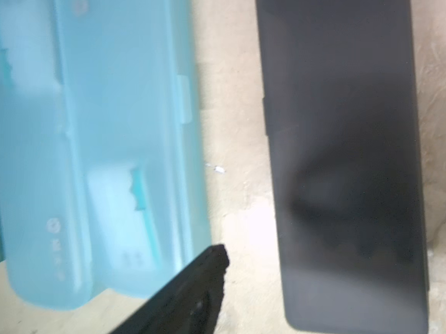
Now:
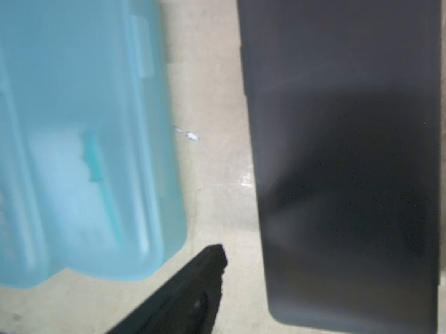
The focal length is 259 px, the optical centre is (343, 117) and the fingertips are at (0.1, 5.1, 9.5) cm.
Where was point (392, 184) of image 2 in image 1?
[385, 204]
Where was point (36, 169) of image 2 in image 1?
[90, 200]
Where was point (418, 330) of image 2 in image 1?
[412, 330]
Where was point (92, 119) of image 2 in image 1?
[139, 155]
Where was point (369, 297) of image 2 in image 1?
[371, 304]
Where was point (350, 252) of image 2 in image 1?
[353, 264]
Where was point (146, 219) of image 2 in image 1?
[180, 241]
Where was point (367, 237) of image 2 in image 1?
[366, 250]
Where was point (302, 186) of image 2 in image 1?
[311, 208]
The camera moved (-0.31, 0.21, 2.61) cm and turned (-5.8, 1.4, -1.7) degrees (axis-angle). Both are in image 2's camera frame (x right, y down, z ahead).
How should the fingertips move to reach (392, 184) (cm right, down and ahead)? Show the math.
Match in image 1: (385, 204)
Lens distortion: small
Without the rotation = (385, 204) rotated by (5.8, -1.4, 1.7) degrees = (375, 177)
Disparity in x = 375 - 392 = -17 px
Pixels from centre = 375 - 343 = 32 px
Depth = (focal length × move right - pixels from centre × move ahead) / disparity = (259 × (-0.31) - 32 × 2.61) / (-17) = (-80.29 - 83.52) / (-17) = -163.81 / (-17) = 9.6 cm
Right of the camera ≈ 1.8 cm
Down from the camera ≈ 2.3 cm
Offset = (right, down, depth) - fingertips = (1.8, 2.3, 9.6) - (0.1, 5.1, 9.5) = (1.7, -2.8, 0.1) cm
Between the fingers? no
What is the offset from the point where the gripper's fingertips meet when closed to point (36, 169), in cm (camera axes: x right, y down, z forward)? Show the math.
Match in image 1: (90, 200)
Lens distortion: small
Without the rotation = (90, 200) rotated by (5.8, -1.4, 1.7) degrees = (82, 166)
Disparity in x = 82 - 36 = 46 px
Pixels from centre = 82 - 343 = -261 px
Depth = (focal length × move right - pixels from centre × move ahead) / disparity = (259 × (-0.31) - (-261) × 2.61) / 46 = (-80.29 - (-681.21)) / 46 = 600.92 / 46 = 13.1 cm
Right of the camera = (x - centre x) × depth / focal length = (36 - 343) × 13.1 / 259 = -15.5 cm
Down from the camera = (y - centre y) × depth / focal length = (169 - 117) × 13.1 / 259 = 2.6 cm
Offset = (right, down, depth) - fingertips = (-15.5, 2.6, 13.1) - (0.1, 5.1, 9.5) = (-15.6, -2.5, 3.6) cm
Between the fingers? no
